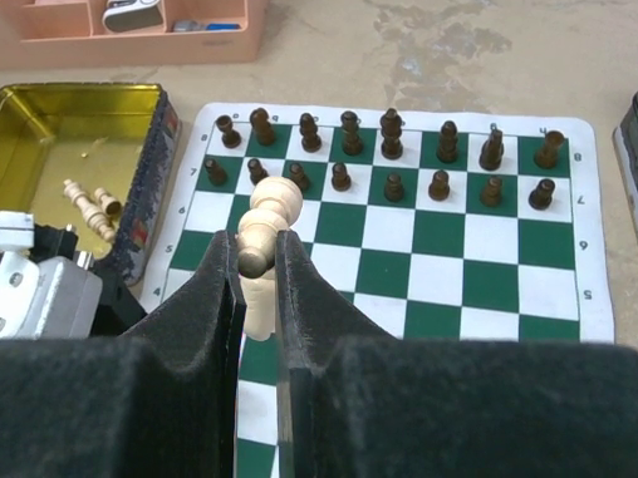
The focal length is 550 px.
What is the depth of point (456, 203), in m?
0.416
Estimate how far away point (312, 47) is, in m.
0.528
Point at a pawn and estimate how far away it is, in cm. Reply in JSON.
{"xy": [440, 180], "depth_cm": 40.3}
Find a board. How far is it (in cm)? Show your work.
Position in the image: (455, 270)
Endpoints: (164, 213), (602, 232)
Apparent size = √((602 - 164)² + (232 - 213)²) = 438 px
Physical size ≈ 33.5 cm
Depth = focal length · physical size / apparent size = 550 · 33.5 / 438 = 42.1 cm
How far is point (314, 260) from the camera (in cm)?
41.7
